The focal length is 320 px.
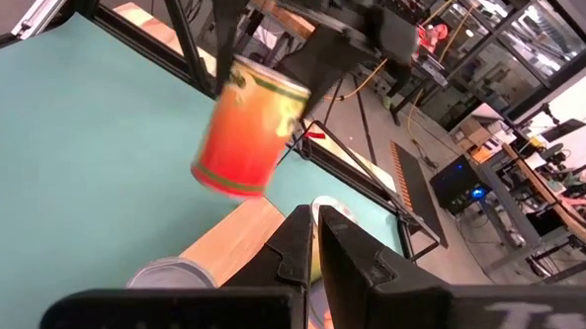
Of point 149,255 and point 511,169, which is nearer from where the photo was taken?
point 149,255

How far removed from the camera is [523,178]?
3.506m

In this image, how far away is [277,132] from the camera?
0.242m

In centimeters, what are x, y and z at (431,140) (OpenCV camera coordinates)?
(218.3, -37.5, 505.8)

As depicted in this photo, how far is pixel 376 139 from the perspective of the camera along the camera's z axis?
3745mm

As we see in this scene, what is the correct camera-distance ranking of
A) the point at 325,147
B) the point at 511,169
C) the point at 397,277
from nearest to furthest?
the point at 397,277 < the point at 325,147 < the point at 511,169

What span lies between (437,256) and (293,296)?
3056 mm

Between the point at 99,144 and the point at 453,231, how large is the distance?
3537 mm

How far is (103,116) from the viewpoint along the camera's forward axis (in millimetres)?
423

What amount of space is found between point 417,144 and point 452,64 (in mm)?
1148

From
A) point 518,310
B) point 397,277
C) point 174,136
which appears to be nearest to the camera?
point 518,310

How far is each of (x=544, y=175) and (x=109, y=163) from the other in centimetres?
423.0

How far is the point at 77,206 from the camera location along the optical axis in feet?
1.068

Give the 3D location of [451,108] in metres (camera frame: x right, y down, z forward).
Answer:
(2.340, -0.834, 4.740)

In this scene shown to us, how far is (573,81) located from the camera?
12.597 ft

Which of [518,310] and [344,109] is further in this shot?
[344,109]

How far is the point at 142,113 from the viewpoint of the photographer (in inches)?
18.57

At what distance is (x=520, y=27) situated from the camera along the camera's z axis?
12.907 feet

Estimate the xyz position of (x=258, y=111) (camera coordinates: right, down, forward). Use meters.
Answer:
(-0.025, -0.038, 0.230)

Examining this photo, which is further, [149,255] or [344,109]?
[344,109]

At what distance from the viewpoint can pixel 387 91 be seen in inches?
191.09

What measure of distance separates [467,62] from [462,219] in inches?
82.68

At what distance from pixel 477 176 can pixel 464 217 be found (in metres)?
0.522
